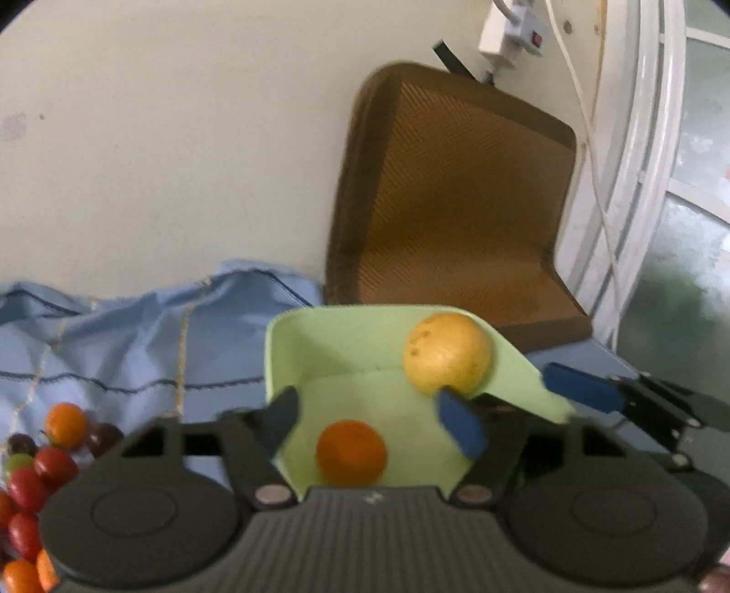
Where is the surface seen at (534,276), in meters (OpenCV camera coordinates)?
(0.239, -0.055, 0.467)

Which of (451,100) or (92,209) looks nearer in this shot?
(92,209)

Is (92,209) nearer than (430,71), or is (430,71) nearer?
(92,209)

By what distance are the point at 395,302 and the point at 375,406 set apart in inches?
6.29

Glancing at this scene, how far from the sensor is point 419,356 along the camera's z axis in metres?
0.230

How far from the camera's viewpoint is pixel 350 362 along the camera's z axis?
26.1cm

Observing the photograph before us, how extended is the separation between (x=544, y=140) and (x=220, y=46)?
387 millimetres

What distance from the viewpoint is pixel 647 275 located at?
0.387 m

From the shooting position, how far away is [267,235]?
31.6 cm

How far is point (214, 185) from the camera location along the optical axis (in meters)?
0.268

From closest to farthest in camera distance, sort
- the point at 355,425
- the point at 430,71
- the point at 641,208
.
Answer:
1. the point at 355,425
2. the point at 430,71
3. the point at 641,208

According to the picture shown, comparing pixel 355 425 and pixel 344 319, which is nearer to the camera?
pixel 355 425

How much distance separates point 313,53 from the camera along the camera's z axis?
23.4 centimetres

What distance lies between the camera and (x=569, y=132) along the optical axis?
1.228 ft

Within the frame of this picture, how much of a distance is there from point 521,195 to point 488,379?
270 millimetres

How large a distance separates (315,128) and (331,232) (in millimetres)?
106

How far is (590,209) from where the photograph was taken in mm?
446

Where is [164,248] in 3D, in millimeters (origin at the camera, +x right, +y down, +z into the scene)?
(-200, -62, 276)

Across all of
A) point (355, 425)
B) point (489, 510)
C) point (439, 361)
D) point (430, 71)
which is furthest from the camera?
point (430, 71)

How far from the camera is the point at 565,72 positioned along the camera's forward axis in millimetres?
335

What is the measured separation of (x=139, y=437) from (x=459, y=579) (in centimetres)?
8.5

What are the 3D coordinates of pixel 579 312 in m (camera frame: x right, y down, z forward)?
(0.292, -0.001, 0.420)

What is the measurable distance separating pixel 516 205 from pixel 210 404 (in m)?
0.404
